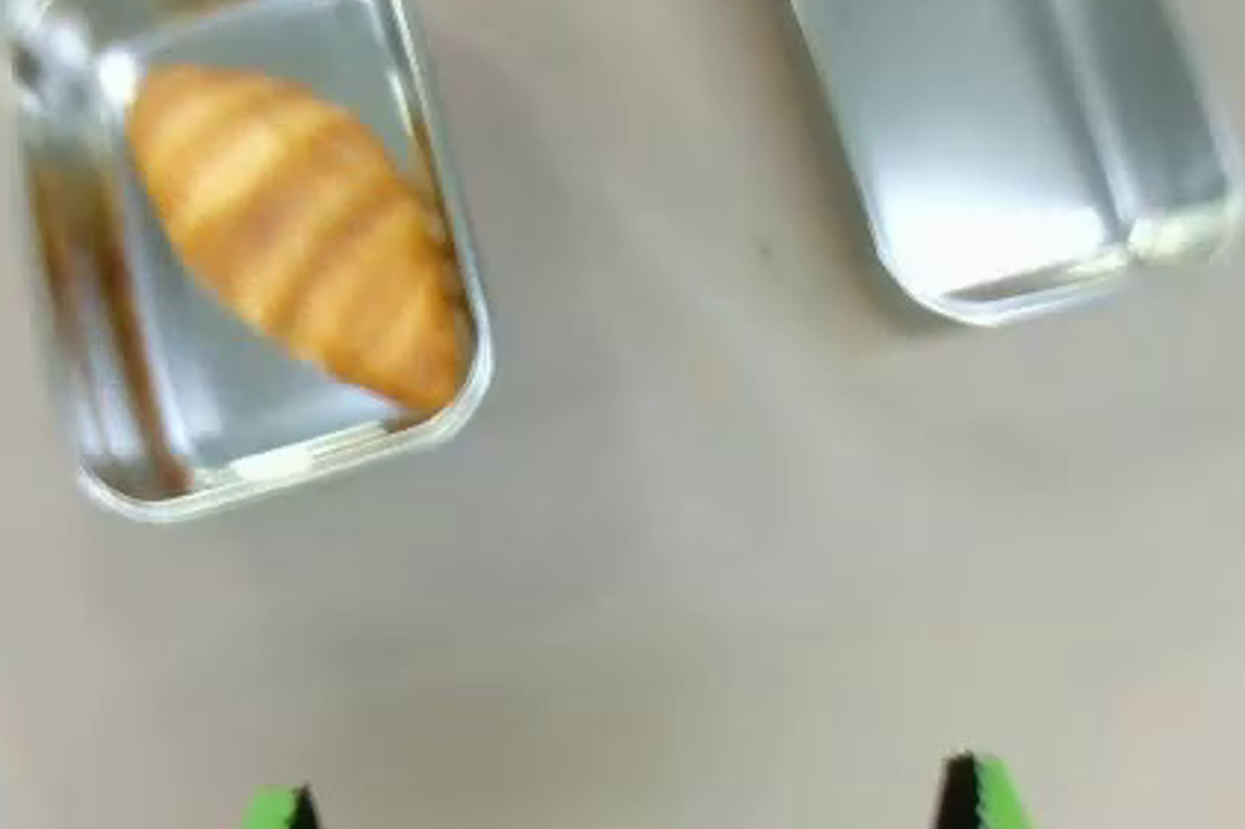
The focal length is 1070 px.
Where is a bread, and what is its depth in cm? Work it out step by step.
Pixel: (299, 234)
Edge pixels: (233, 312), (380, 146)
Size in pixels = sqrt((380 - 233)^2 + (312 - 146)^2) = 222 px
Physical size ≈ 6.7 cm
Distance = focal length * physical size / size in pixels = 1070 * 6.7 / 222 = 32.3 cm
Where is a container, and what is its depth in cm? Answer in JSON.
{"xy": [219, 349], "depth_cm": 34.5}
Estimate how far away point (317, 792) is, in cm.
35.2
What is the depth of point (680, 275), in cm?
33.9
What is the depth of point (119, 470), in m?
0.31
